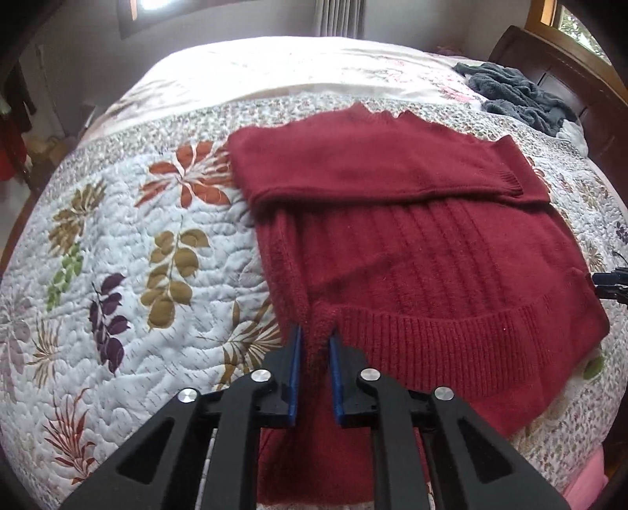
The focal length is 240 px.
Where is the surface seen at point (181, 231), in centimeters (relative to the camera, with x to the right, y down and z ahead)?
(-12.3, -3.3, 19.8)

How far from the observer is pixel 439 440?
0.163ft

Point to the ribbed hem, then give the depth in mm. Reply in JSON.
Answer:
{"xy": [463, 333], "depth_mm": 161}

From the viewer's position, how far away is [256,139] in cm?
26.3

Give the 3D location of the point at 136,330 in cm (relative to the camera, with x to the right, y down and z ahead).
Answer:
(-12.8, 4.6, 13.5)

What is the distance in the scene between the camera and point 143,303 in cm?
14.9

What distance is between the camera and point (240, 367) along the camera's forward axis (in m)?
0.153

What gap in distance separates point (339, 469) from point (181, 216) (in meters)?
0.249

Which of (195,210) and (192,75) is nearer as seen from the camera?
(195,210)

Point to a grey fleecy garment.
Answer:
(514, 94)

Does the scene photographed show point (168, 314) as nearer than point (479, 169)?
Yes

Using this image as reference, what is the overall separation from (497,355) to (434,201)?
0.171 metres

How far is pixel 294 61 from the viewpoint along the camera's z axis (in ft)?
1.836

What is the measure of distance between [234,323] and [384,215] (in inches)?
6.34

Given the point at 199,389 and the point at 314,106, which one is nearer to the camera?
the point at 199,389

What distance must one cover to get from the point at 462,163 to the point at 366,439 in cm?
35.5

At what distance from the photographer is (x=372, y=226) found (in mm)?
208

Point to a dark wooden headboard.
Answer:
[565, 74]

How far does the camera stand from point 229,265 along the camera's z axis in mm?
192

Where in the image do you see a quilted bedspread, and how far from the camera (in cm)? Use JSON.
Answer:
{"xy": [129, 275], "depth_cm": 16.3}

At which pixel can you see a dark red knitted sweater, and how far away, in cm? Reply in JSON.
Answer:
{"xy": [424, 251], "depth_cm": 19.9}

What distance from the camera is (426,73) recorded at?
0.577m
